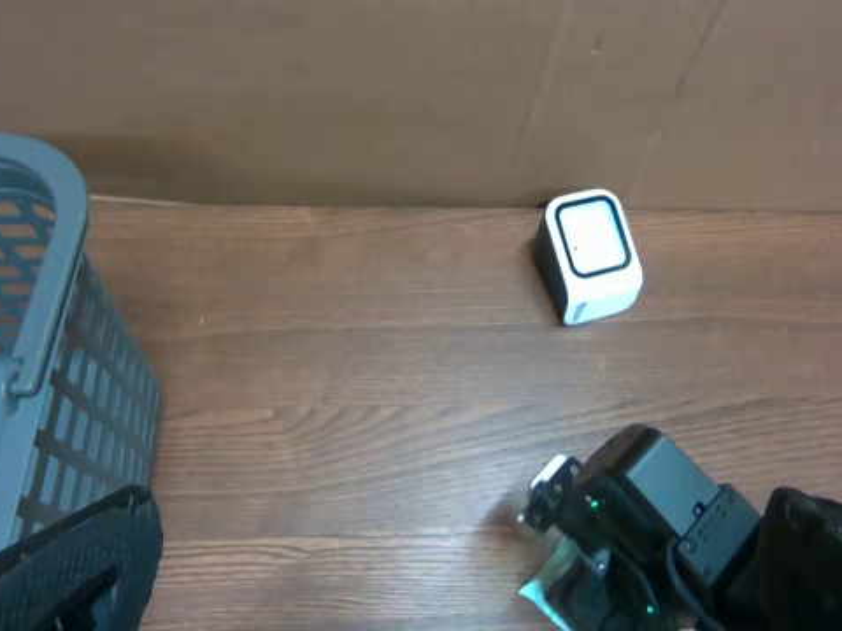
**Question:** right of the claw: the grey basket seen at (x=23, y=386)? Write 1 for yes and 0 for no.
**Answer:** 0

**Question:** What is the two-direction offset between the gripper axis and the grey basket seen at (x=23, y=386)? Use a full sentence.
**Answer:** The sideways and vertical offset from the gripper's axis to the grey basket seen at (x=23, y=386) is 222mm left and 88mm down.

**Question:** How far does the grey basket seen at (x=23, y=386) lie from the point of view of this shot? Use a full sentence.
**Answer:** The distance from the camera to the grey basket seen at (x=23, y=386) comes out to 290mm.

